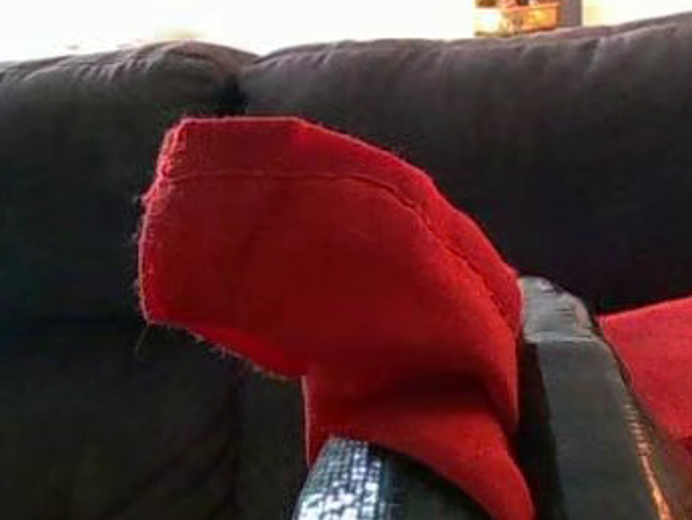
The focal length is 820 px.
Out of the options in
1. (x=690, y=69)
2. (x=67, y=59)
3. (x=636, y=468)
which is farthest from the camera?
(x=67, y=59)

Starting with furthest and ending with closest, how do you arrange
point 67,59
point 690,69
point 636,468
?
point 67,59 → point 690,69 → point 636,468

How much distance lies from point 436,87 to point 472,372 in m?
0.476

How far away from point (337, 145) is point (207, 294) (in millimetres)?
16

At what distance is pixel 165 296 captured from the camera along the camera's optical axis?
67mm

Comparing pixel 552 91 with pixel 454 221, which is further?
pixel 552 91

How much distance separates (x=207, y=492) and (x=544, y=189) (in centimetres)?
32.6

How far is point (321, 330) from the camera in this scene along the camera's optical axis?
65mm

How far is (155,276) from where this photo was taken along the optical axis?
66mm

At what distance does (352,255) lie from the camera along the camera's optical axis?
0.064 metres

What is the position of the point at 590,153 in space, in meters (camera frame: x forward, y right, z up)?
(0.482, 0.148, 0.064)

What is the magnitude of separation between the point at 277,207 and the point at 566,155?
44.9 centimetres

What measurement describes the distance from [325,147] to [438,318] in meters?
0.016

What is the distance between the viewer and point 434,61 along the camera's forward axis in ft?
1.762

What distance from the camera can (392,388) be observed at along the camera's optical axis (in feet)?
0.212

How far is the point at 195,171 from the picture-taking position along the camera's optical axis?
0.216ft

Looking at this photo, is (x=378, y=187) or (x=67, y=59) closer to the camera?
(x=378, y=187)

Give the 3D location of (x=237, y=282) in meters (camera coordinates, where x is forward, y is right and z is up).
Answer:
(0.065, -0.008, -0.002)

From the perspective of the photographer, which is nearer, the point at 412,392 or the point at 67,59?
the point at 412,392

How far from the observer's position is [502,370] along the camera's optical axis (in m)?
0.065

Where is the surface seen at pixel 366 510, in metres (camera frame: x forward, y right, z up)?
(0.057, 0.001, -0.017)

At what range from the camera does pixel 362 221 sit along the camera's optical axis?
0.065m
